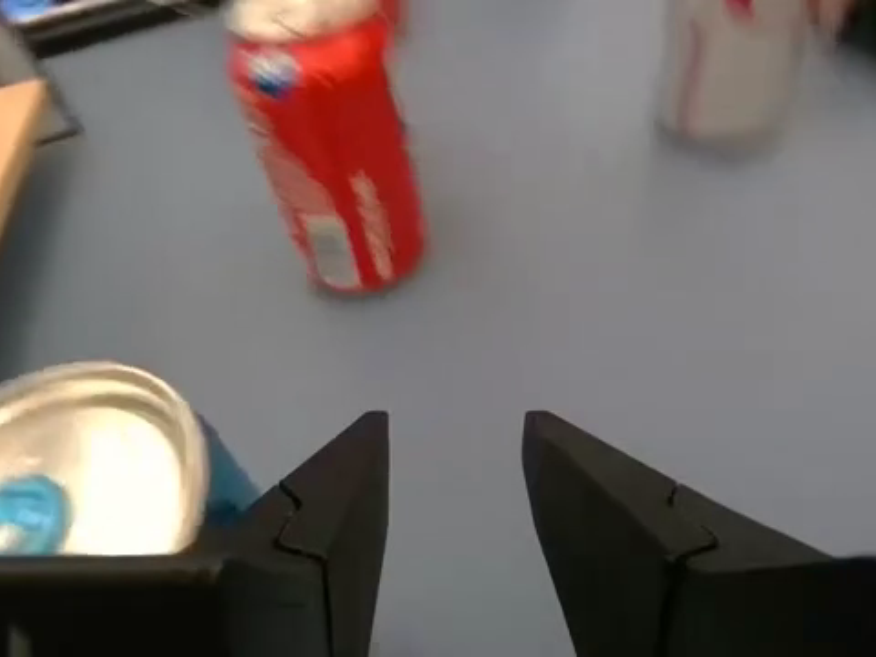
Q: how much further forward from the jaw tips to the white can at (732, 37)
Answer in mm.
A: ~199 mm
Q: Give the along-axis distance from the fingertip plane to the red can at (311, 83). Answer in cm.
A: ~12.1 cm
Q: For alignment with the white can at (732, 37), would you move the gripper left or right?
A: Right
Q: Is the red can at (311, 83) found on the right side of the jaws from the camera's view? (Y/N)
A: N
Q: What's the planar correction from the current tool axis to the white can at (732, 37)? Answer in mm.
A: 140 mm to the right / 91 mm up
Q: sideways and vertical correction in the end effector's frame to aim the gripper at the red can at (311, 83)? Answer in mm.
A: 41 mm to the left / 67 mm up
